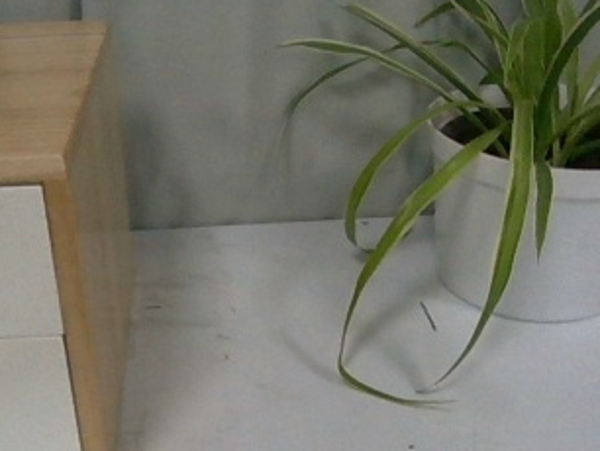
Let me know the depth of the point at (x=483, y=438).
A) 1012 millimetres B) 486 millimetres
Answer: B
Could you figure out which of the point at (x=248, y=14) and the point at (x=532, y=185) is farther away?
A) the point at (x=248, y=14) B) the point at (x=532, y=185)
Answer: A
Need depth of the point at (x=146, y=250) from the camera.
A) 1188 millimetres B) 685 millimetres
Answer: B
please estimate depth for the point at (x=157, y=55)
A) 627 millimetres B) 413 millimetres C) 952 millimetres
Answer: A
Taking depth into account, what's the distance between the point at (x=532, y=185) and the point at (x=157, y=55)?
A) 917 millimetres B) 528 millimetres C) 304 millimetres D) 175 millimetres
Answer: C
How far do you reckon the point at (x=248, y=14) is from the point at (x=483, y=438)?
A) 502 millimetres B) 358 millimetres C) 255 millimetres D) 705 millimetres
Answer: B
